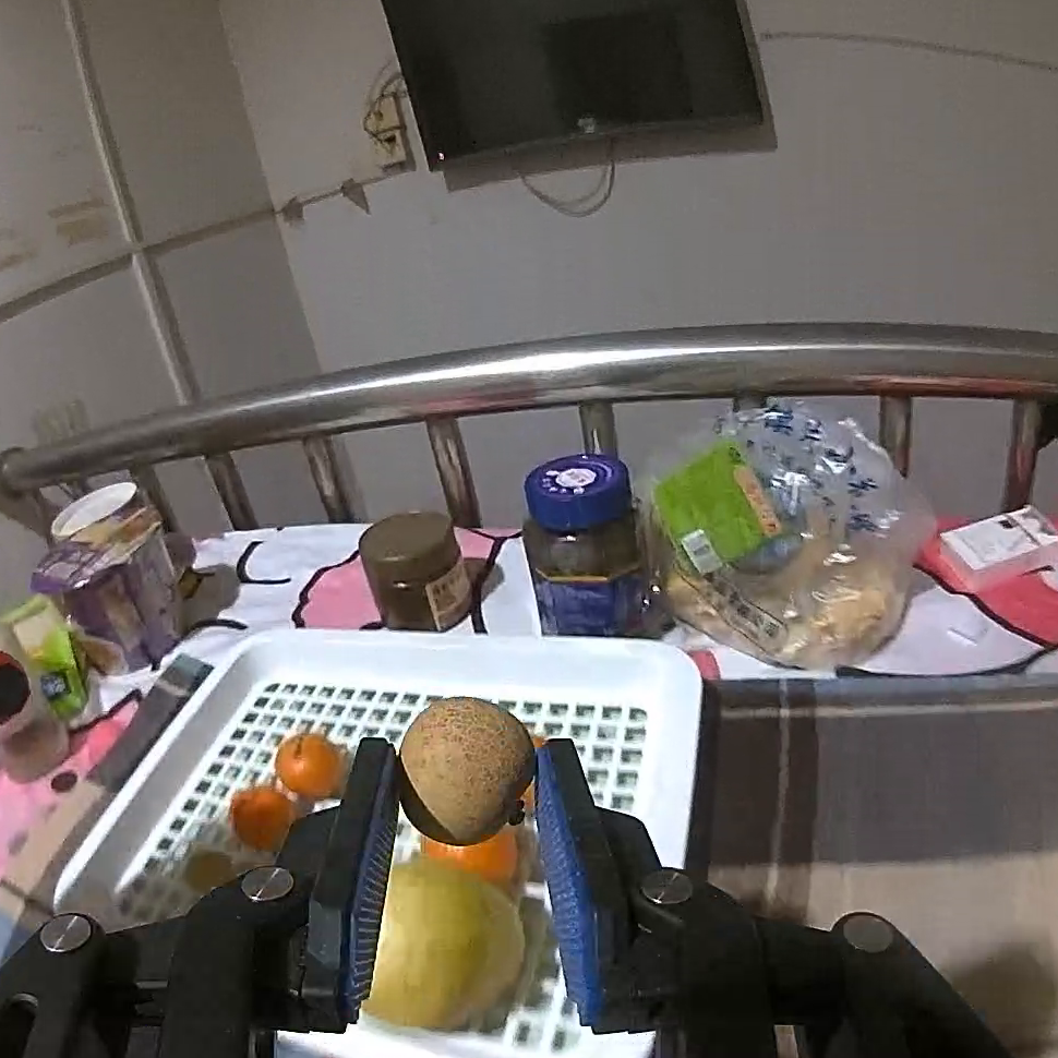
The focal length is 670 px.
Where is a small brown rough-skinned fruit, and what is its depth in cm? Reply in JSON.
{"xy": [466, 750], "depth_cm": 11.7}
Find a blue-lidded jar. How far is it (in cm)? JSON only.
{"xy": [581, 533], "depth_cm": 37.6}
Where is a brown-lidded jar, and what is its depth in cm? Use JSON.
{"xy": [411, 558], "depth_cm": 46.3}
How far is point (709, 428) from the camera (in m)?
0.379
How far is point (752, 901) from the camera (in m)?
0.261
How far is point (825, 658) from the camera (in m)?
0.365
